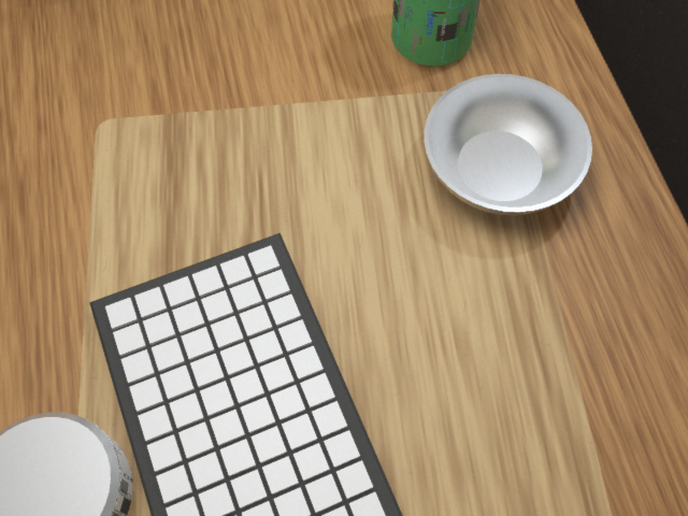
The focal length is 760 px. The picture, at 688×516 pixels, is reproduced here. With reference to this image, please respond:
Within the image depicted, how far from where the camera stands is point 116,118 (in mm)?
569

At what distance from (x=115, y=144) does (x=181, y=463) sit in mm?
246

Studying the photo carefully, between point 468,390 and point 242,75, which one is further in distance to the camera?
point 242,75

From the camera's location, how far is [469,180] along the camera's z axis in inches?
21.07

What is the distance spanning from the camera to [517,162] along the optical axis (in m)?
0.54

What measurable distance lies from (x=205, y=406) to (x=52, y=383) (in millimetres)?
104

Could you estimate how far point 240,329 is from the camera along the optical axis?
476mm

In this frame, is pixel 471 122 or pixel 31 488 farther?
pixel 471 122

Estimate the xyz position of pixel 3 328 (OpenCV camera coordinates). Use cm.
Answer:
(-22.0, 4.5, 49.5)

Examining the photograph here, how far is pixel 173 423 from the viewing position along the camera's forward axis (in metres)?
0.45

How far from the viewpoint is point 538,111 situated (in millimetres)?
544

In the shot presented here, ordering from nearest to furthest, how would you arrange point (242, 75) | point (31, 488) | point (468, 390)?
point (31, 488) → point (468, 390) → point (242, 75)

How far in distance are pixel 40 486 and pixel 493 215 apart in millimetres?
330

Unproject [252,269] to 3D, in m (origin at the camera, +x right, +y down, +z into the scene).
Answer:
(-0.060, 0.007, 0.495)

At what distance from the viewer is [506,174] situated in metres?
0.54

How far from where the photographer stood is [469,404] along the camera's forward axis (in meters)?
0.47

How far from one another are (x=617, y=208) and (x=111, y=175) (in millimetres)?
361
